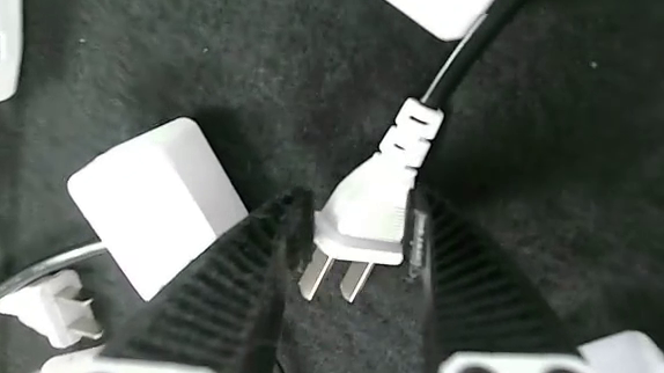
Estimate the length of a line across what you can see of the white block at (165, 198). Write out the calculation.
Real span ≈ 3.4 cm
Endpoints: (103, 242), (218, 162)
Span in the image = √((218 - 103)² + (242 - 162)²) = 140 px
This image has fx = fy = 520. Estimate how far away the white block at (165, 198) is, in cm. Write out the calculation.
Distance = focal length · real span / span in the image = 520 · 3.4 / 140 = 12.6 cm
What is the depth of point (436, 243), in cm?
10.6
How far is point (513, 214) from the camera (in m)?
0.114
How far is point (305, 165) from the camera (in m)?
0.128
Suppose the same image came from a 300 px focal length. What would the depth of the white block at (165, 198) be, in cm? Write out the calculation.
Distance = focal length · real span / span in the image = 300 · 3.4 / 140 = 7.3 cm
